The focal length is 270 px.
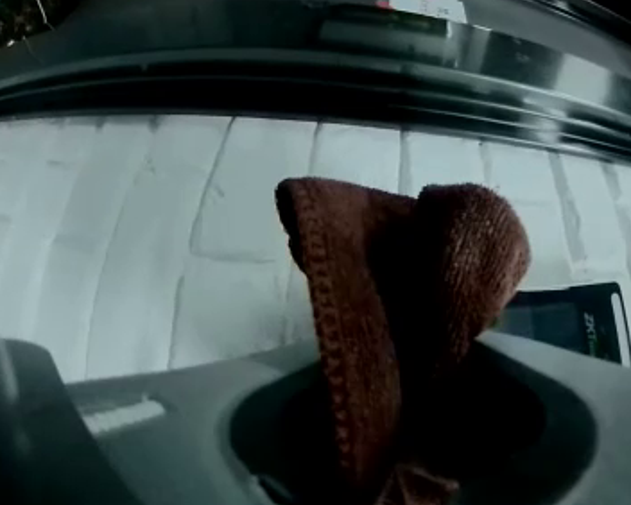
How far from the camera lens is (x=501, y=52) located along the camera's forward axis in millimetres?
133

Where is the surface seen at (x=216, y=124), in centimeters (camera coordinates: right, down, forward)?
(-7.8, -8.9, 19.2)

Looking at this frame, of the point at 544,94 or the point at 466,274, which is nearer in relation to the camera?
the point at 466,274

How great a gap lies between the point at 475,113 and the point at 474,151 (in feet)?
0.092

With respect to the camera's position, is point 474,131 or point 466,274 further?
point 474,131

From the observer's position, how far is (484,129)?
0.153m

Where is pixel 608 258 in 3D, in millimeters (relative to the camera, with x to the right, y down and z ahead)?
(206, 19, 125)

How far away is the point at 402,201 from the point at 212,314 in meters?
0.120

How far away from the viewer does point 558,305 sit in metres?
0.107

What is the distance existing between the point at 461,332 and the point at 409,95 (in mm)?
152

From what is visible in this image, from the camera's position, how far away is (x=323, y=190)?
9.1 cm

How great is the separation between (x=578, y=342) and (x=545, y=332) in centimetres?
2.3

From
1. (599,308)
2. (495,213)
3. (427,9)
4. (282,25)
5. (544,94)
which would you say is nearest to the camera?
(495,213)

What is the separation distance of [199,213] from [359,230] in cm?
12.1

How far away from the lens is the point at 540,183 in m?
0.147

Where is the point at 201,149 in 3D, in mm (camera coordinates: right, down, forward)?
(-83, -67, 188)

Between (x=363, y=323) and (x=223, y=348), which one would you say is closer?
(x=363, y=323)

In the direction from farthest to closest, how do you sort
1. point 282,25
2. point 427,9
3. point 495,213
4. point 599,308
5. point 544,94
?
point 427,9 → point 282,25 → point 544,94 → point 599,308 → point 495,213

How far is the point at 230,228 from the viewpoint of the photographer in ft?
0.557

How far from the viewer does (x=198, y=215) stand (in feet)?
0.574

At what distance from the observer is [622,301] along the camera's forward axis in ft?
0.318

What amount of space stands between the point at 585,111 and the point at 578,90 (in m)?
0.020

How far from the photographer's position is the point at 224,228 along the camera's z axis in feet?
0.559
